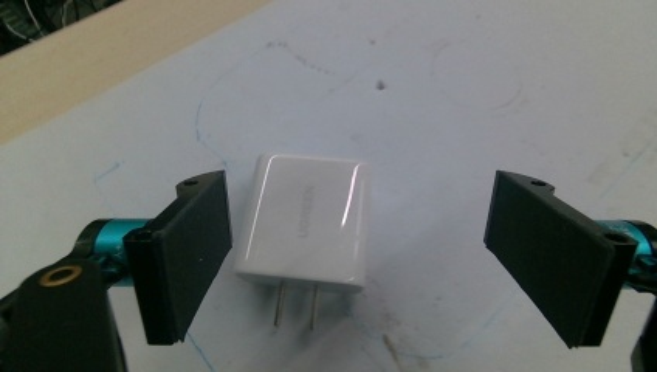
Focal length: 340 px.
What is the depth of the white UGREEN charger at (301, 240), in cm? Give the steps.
Physical size ≈ 4.4 cm
Edges: (241, 236), (365, 246)
Size in pixels = √((365 − 241)² + (246 − 236)²) = 124 px
Depth = focal length × physical size ÷ size in pixels = 340 × 4.4 ÷ 124 = 12.1 cm
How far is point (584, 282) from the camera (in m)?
0.07
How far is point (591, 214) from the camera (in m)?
0.15
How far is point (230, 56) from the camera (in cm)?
19.3
